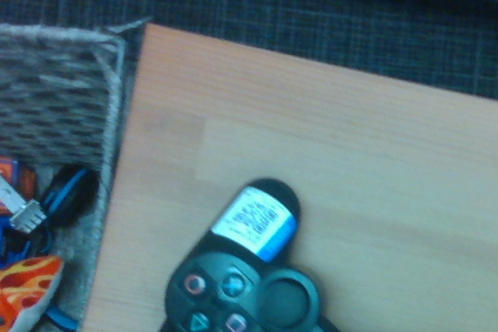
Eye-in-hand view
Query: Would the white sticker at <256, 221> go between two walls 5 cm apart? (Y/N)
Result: Y.
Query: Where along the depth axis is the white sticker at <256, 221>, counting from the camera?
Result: 0.378 m.
